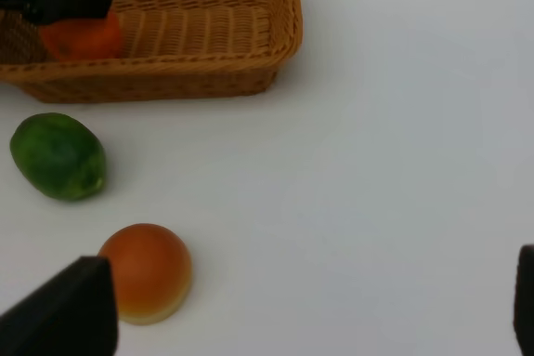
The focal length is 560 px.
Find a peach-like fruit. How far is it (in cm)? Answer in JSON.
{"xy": [146, 271], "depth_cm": 37.5}
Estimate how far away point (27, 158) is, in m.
0.44
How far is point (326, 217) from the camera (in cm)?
45.7
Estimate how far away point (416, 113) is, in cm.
53.4
